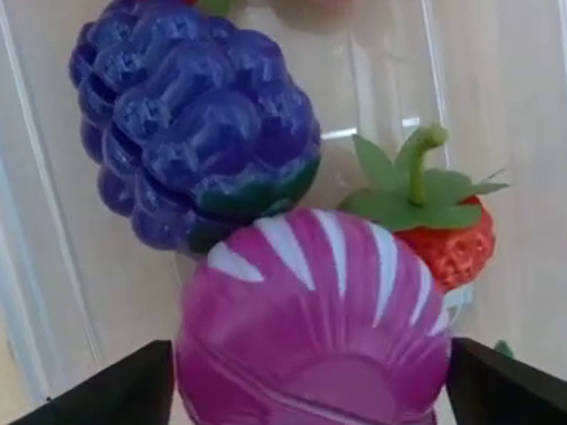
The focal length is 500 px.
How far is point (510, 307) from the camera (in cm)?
14.4
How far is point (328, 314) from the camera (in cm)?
8.3
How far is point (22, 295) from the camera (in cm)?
14.6
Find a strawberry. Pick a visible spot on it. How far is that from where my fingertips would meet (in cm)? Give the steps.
Where the fingertips would meet: pixel (308, 359), depth ≈ 10.9 cm
Strawberry: pixel (421, 202), depth ≈ 11.7 cm
Ahead = object depth − fingertip depth = 11.7 − 10.9 = 0.8 cm
Right of the fingertips ≈ 2.7 cm
Down from the fingertips ≈ -3.5 cm
Straight-line distance = √(ahead² + right² + down²) = √(0.8² + 2.7² + (-3.5)²) = 4.5 cm
